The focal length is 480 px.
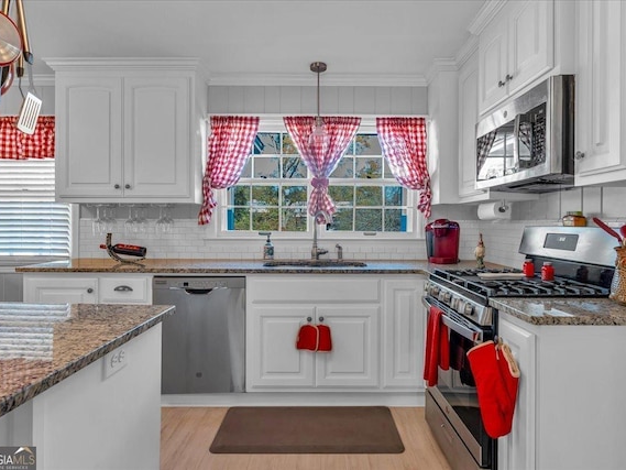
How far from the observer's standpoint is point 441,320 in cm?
235

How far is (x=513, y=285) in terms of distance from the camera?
209cm

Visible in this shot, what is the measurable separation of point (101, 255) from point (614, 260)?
3.42 metres

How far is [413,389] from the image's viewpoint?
3.09 metres

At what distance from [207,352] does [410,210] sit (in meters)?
1.90

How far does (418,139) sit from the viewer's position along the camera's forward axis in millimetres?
3685

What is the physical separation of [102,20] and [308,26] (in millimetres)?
1192

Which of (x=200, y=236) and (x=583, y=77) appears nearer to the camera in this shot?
(x=583, y=77)

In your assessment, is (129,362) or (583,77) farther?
(583,77)

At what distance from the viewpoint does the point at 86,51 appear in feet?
10.6

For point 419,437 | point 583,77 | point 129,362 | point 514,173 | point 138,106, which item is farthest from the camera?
point 138,106

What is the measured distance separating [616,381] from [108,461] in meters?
1.57

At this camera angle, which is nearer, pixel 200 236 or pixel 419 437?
pixel 419 437

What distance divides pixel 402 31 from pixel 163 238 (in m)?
2.29

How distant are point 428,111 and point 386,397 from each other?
2150 millimetres

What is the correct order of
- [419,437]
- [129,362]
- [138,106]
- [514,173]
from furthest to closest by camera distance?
[138,106], [419,437], [514,173], [129,362]

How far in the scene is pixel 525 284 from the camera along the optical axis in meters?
2.12

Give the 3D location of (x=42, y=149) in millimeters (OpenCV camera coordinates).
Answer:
(-2080, -659, 3698)

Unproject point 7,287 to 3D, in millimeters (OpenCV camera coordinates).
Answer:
(-2402, 415, 3781)

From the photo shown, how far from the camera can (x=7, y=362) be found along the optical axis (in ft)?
3.30

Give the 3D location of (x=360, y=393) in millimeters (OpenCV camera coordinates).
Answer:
(311, 1041, 3137)

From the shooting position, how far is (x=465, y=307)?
6.71 ft

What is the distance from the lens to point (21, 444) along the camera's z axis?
989 mm
